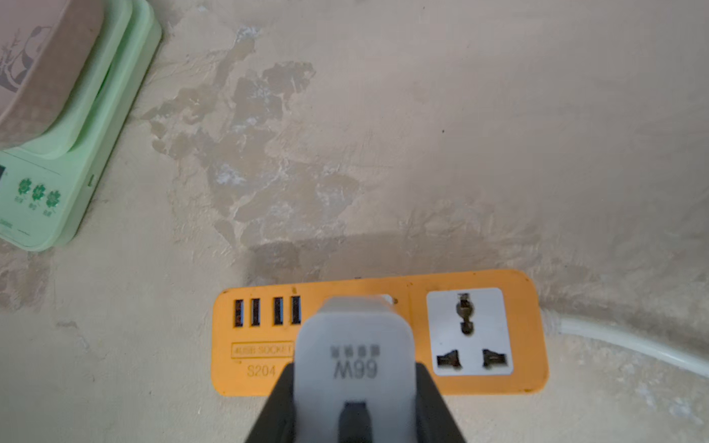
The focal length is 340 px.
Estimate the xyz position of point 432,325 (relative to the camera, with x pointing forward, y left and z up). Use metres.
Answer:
(0.161, -0.036, -0.044)

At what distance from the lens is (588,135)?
18.6 cm

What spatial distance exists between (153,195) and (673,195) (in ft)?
1.034

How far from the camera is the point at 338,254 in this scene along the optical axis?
208 millimetres

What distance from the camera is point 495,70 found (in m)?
0.202

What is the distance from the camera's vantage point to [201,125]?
243 millimetres

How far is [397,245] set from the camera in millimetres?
201

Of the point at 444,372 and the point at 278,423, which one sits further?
the point at 444,372

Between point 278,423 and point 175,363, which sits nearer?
point 278,423

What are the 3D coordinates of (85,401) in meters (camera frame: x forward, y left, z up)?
(0.230, 0.173, -0.107)

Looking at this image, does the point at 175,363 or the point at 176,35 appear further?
the point at 176,35

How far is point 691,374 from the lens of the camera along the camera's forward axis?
16.3cm

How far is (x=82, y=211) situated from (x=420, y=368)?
26.5cm

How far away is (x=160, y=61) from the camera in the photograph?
0.261 meters

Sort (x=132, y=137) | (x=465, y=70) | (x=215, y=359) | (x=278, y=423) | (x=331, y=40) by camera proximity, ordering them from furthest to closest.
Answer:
(x=132, y=137) > (x=331, y=40) > (x=465, y=70) > (x=215, y=359) > (x=278, y=423)

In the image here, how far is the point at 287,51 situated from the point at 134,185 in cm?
14.3

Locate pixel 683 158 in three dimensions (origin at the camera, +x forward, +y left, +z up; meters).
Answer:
(0.175, -0.173, 0.031)

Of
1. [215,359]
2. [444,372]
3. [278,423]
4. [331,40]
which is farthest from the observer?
[331,40]

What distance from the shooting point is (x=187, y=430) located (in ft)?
0.699

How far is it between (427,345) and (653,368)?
111 millimetres

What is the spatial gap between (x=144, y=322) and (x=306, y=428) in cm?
19.4

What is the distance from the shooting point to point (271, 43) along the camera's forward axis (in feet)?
0.791

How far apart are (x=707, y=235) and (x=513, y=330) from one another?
0.114m
